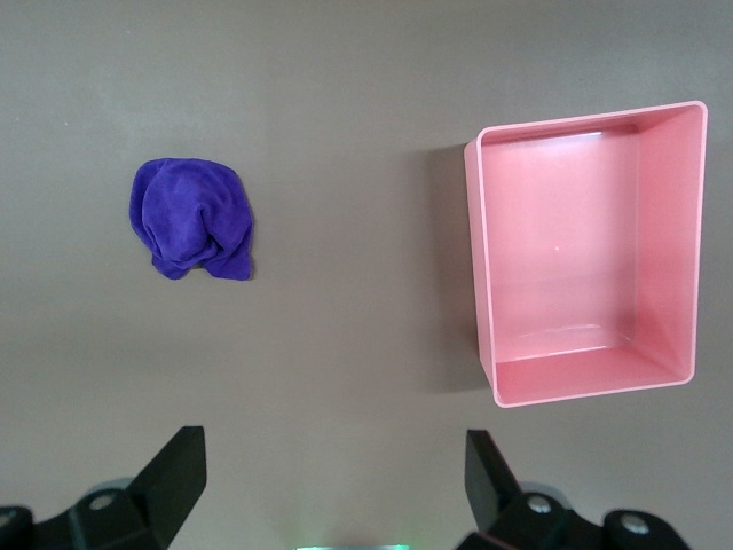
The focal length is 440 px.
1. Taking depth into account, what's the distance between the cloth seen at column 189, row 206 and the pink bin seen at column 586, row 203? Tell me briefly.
roughly 497 millimeters
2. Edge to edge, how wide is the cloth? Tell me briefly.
Somewhere near 153 millimeters.
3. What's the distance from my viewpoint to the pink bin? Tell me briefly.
Depth: 574 millimeters.
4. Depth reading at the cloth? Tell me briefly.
Around 517 millimeters.
